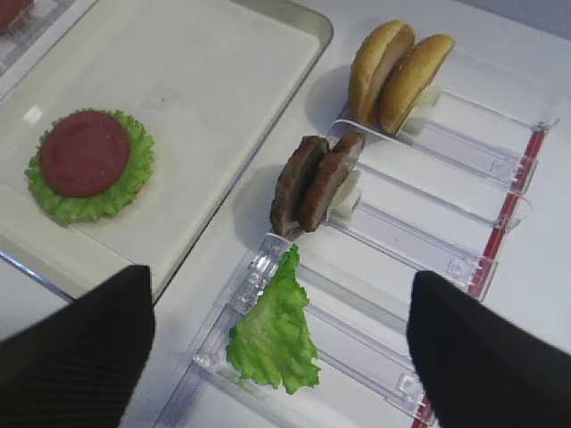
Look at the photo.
### which one is more distant the surface at column 118, row 366 or the surface at column 92, row 94
It's the surface at column 92, row 94.

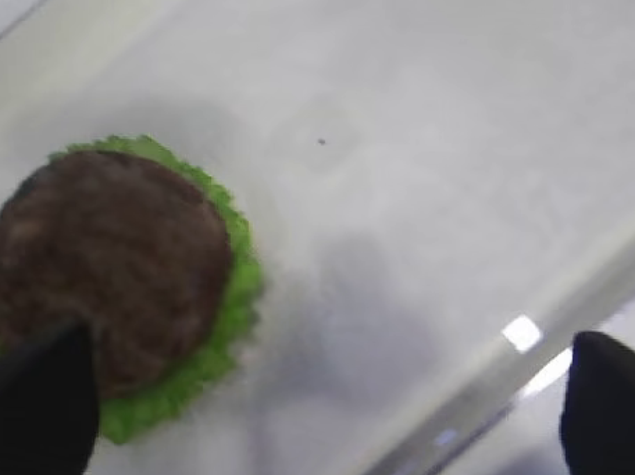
### which one is more distant the surface at column 282, row 325 or the surface at column 609, row 390
It's the surface at column 282, row 325.

